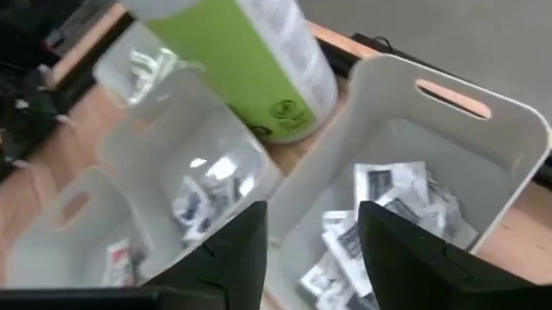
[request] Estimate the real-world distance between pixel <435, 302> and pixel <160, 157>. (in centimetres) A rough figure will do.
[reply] 40
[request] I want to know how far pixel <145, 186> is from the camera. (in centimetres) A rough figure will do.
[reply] 39
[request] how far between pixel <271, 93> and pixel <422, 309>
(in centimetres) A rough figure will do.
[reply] 23
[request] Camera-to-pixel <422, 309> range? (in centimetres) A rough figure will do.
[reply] 7
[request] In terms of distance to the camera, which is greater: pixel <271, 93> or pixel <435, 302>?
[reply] pixel <271, 93>
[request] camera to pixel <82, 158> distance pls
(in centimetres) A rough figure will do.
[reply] 52
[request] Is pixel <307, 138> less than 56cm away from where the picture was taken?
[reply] yes
